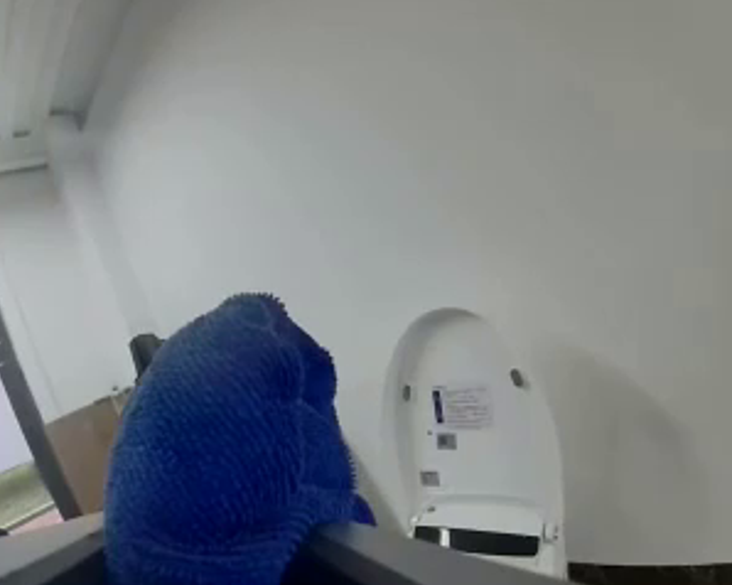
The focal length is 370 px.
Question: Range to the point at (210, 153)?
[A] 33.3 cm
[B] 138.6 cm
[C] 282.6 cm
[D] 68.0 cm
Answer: B

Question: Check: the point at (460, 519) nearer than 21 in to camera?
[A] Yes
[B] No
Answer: B

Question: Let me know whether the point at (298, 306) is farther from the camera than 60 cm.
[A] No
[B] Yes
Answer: B

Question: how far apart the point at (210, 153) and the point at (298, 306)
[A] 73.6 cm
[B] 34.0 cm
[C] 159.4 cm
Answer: A

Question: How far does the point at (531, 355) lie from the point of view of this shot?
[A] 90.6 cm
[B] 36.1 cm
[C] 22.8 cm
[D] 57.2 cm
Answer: A

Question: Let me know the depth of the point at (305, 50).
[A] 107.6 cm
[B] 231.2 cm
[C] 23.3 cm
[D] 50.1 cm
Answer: A

